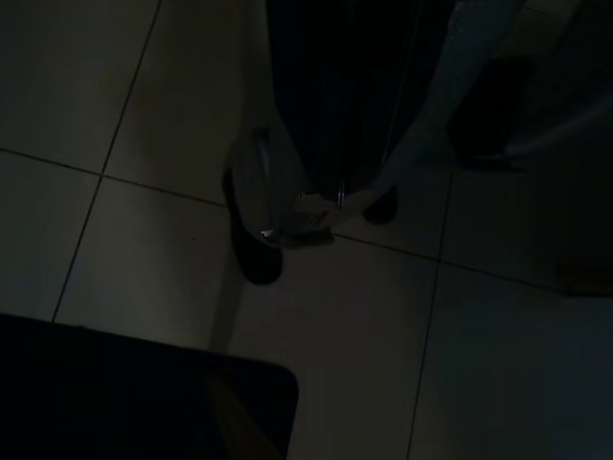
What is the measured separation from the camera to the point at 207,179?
24.01 inches

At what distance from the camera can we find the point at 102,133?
1.940ft

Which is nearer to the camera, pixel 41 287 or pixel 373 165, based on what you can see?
pixel 373 165

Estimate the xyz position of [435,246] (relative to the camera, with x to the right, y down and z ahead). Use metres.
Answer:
(0.226, 0.018, 0.673)

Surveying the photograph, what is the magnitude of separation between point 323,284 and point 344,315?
0.064 m

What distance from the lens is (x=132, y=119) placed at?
0.601 metres

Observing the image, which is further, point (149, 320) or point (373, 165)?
point (149, 320)

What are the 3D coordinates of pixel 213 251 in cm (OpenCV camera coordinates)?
(-14.9, 2.3, 60.0)

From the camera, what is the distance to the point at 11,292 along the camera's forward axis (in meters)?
0.545

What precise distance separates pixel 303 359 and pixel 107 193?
15.89 inches

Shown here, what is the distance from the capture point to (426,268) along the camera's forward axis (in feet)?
2.186

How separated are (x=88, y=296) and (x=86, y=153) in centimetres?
22.0

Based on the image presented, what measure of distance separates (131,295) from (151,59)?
0.380m

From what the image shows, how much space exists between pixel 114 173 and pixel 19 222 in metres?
0.151

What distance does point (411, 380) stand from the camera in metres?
0.646

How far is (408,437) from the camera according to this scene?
639 mm

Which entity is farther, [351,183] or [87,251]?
[87,251]

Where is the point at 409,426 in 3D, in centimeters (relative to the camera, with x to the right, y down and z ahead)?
(17.2, 32.2, 64.0)

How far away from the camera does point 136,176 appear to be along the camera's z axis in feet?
1.944

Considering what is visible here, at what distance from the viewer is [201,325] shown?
587mm

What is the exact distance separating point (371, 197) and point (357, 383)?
539mm
